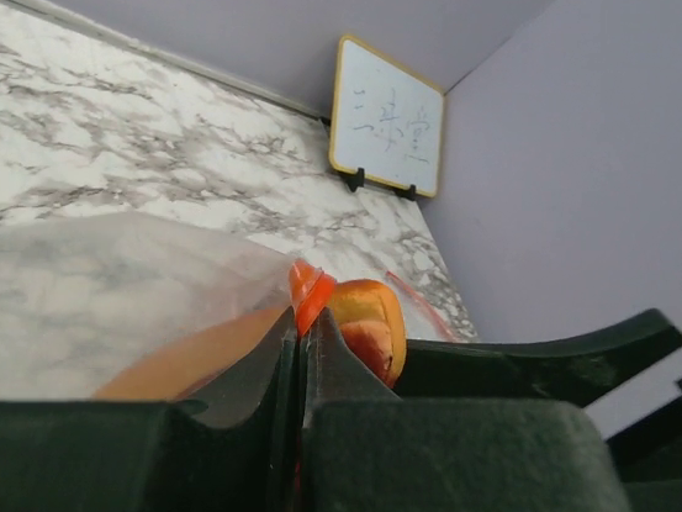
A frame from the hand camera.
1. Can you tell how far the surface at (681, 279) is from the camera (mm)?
The surface at (681, 279) sits about 673 millimetres away.
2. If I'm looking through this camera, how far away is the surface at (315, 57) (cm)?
About 77.2 centimetres from the camera.
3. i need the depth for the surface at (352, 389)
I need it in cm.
That's 8.3 centimetres.
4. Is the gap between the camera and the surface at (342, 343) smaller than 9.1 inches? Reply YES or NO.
YES
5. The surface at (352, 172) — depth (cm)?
Somewhere near 76.8 centimetres.
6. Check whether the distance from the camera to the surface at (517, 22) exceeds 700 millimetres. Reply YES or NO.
YES
